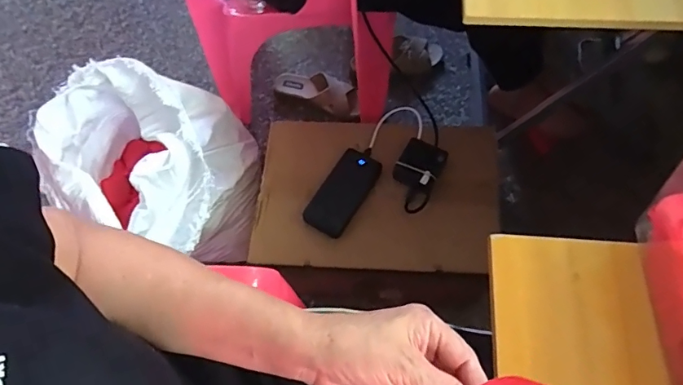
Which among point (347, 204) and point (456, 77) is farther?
point (456, 77)

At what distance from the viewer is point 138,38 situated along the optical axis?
1.249m

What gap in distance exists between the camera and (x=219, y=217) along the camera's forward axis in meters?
0.870

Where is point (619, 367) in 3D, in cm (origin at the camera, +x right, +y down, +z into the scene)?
(23.6, 14.8, 40.1)

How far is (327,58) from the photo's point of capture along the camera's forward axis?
1.202 metres

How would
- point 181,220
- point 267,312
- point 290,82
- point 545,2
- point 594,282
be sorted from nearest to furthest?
1. point 267,312
2. point 594,282
3. point 545,2
4. point 181,220
5. point 290,82

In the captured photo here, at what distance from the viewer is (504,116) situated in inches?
42.16

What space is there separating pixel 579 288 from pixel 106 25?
1280 mm

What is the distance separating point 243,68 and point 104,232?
0.689 metres

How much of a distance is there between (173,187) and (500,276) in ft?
1.670

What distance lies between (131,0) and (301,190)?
3.064ft

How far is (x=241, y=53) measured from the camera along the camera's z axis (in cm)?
94.6

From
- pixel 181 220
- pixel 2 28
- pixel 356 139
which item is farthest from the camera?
pixel 2 28

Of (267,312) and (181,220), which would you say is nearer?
(267,312)

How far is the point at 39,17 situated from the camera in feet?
4.416

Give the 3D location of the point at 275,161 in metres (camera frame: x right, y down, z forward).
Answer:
(-0.124, -0.059, 0.889)

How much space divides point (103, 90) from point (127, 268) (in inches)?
21.33

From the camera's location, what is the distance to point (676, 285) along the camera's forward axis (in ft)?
1.198

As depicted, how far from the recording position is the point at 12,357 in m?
0.188

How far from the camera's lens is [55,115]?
692 millimetres

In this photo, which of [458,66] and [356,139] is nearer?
[356,139]

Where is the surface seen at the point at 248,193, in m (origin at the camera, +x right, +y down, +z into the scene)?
(-0.181, 0.002, 0.915)

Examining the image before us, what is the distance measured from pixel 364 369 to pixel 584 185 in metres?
0.910
